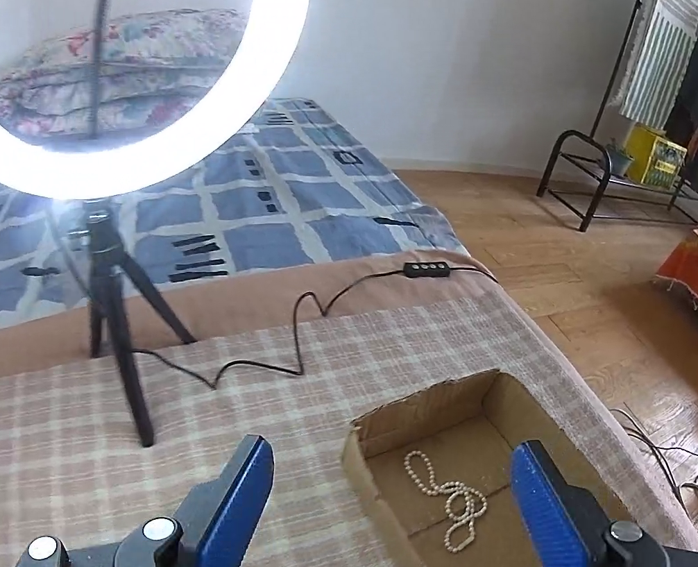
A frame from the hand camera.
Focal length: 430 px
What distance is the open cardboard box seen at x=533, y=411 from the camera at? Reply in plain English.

Roughly 349 millimeters.

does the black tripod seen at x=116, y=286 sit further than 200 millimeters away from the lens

yes

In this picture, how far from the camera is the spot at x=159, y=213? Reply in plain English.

Looks like 691 millimeters.

